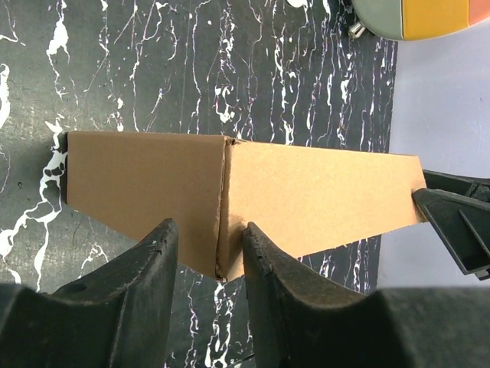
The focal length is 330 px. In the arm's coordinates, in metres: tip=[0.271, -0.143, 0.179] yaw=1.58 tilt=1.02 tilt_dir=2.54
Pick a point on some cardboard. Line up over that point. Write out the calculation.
Cardboard: pixel (323, 197)
Spot straight below the gripper: (207, 226)
Offset right in the image ≈ 0.078 m
Offset up in the image ≈ 0.007 m
Image right, in the arm's axes = (cos(yaw), sin(yaw)) = (cos(1.58), sin(1.58)) = (-0.009, 1.000)
Image up, in the arm's axes = (-sin(yaw), cos(yaw)) = (-1.000, -0.009)
Move = offset right * image right + offset up * image up = 0.078 * (-0.009, 1.000) + 0.007 * (-1.000, -0.009) = (-0.008, 0.078) m
Goal = tip + move = (0.271, -0.143) + (-0.008, 0.078) = (0.263, -0.065) m
Distance to move = sqrt((-0.008)^2 + 0.078^2) = 0.078 m
Already lined up (within 0.02 m)? 0.078 >= 0.02, so no
